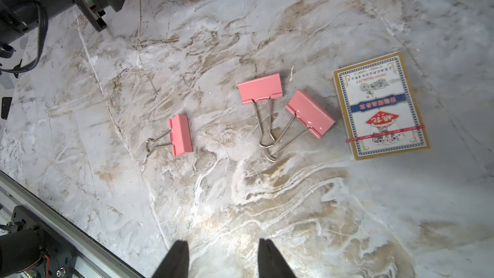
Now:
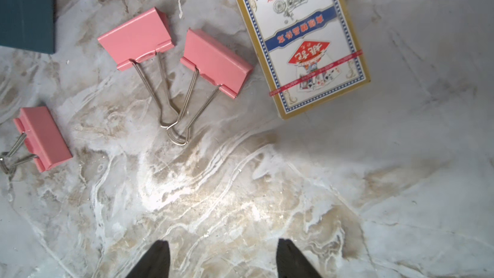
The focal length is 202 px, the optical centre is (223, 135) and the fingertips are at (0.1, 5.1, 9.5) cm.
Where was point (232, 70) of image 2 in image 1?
[322, 119]
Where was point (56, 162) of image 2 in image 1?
[184, 152]
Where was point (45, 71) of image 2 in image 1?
[193, 95]
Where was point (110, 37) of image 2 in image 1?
[245, 84]
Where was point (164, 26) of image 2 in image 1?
[280, 84]
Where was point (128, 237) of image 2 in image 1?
[213, 220]
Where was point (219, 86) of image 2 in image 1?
[309, 128]
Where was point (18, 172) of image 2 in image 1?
[154, 153]
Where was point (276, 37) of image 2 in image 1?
[358, 104]
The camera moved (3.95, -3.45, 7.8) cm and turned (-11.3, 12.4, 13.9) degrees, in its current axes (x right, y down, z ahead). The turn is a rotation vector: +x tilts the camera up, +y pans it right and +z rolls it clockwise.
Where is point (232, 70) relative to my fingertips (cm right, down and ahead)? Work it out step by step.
Match in image 1: (322, 119)
Lens distortion: small
Corrected for the turn = (322, 119) rotated by (11.3, -12.4, -13.9) degrees = (265, 63)
Disparity in x = 265 - 232 = 33 px
Pixels from centre = 265 - 223 = 42 px
Depth = (focal length * move right - pixels from centre * move ahead) / disparity = (202 * 3.95 - 42 * 7.8) / 33 = (797.9 - 327.6) / 33 = 470.3 / 33 = 14.3 cm
Right of the camera: about 0.6 cm
Down from the camera: about -4.2 cm
From the fingertips = (right, down, depth) - fingertips = (0.6, -4.2, 14.3) - (0.1, 5.1, 9.5) = (0.5, -9.3, 4.8) cm
Would the fingertips close on that exact spot? no
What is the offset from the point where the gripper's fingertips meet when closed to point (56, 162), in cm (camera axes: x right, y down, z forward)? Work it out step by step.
Match in image 1: (184, 152)
Lens distortion: small
Corrected for the turn = (184, 152) rotated by (11.3, -12.4, -13.9) degrees = (137, 127)
Disparity in x = 137 - 56 = 81 px
Pixels from centre = 137 - 223 = -86 px
Depth = (focal length * move right - pixels from centre * move ahead) / disparity = (202 * 3.95 - (-86) * 7.8) / 81 = (797.9 - (-670.8)) / 81 = 1468.7 / 81 = 18.1 cm
Right of the camera = (x - centre x) * depth / focal length = (56 - 223) * 18.1 / 202 = -15.0 cm
Down from the camera = (y - centre y) * depth / focal length = (162 - 135) * 18.1 / 202 = 2.4 cm
From the fingertips = (right, down, depth) - fingertips = (-15.0, 2.4, 18.1) - (0.1, 5.1, 9.5) = (-15.1, -2.7, 8.6) cm
Would the fingertips close on that exact spot? no
